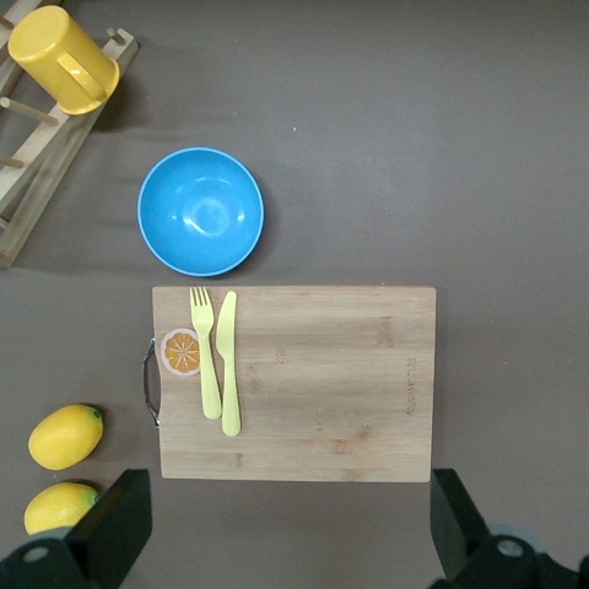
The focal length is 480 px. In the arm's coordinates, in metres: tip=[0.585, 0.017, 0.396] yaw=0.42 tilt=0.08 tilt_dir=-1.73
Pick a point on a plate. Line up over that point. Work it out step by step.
Plate: pixel (199, 201)
Where the gripper would land: (327, 302)
Offset right in the picture ≈ -0.143 m
Offset up in the picture ≈ 0.115 m
Picture right, in the arm's axes = (cos(yaw), sin(yaw)) = (cos(0.42), sin(0.42)) = (0.913, 0.408)
Picture up, in the arm's axes = (-sin(yaw), cos(yaw)) = (-0.408, 0.913)
Move = offset right * picture right + offset up * picture up = -0.143 * (0.913, 0.408) + 0.115 * (-0.408, 0.913) = (-0.177, 0.047) m
Target = tip + move = (0.585, 0.017) + (-0.177, 0.047) = (0.408, 0.064) m
Distance to move = sqrt((-0.177)^2 + 0.047^2) = 0.183 m
Lined up to begin with (within 0.02 m)? 0.183 >= 0.02, so no
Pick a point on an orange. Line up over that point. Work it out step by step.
Orange: pixel (179, 355)
Where the gripper would land: (327, 302)
Offset right in the picture ≈ -0.173 m
Offset up in the picture ≈ -0.059 m
Picture right, in the arm's axes = (cos(yaw), sin(yaw)) = (cos(0.42), sin(0.42)) = (0.913, 0.408)
Picture up, in the arm's axes = (-sin(yaw), cos(yaw)) = (-0.408, 0.913)
Move = offset right * picture right + offset up * picture up = -0.173 * (0.913, 0.408) + (-0.059) * (-0.408, 0.913) = (-0.134, -0.124) m
Target = tip + move = (0.585, 0.017) + (-0.134, -0.124) = (0.451, -0.107) m
Distance to move = sqrt((-0.134)^2 + (-0.124)^2) = 0.183 m
Lined up to begin with (within 0.02 m)? 0.183 >= 0.02, so no
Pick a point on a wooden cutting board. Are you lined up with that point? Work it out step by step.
Wooden cutting board: pixel (335, 361)
Where the gripper would land: (327, 302)
Offset right in the picture ≈ 0.008 m
Offset up in the picture ≈ -0.068 m
Picture right, in the arm's axes = (cos(yaw), sin(yaw)) = (cos(0.42), sin(0.42)) = (0.913, 0.408)
Picture up, in the arm's axes = (-sin(yaw), cos(yaw)) = (-0.408, 0.913)
Move = offset right * picture right + offset up * picture up = 0.008 * (0.913, 0.408) + (-0.068) * (-0.408, 0.913) = (0.035, -0.059) m
Target = tip + move = (0.585, 0.017) + (0.035, -0.059) = (0.620, -0.042) m
Distance to move = sqrt(0.035^2 + (-0.059)^2) = 0.069 m
Lined up (within 0.02 m)? 0.069 >= 0.02, so no
